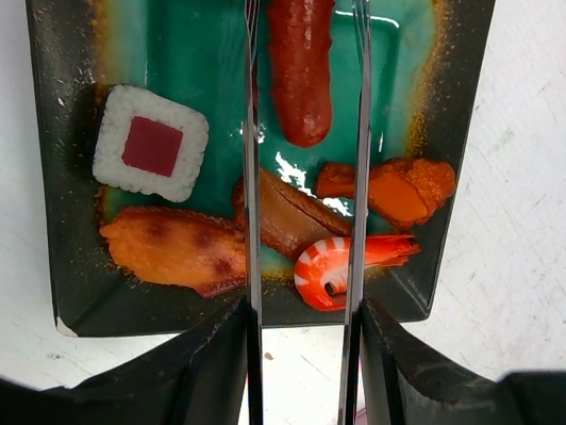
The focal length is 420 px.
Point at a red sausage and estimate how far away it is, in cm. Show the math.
Position in the image: (300, 43)
Edge pixels: (272, 74), (329, 74)
Apparent size = 329 - 272 = 57 px
True size ≈ 2.5 cm
Distance from the camera = focal length × true size / apparent size = 420 × 2.5 / 57 = 18.4 cm
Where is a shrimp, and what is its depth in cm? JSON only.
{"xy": [321, 266], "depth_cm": 21.8}
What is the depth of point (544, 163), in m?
0.286
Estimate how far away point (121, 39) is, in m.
0.176
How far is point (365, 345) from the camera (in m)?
0.128
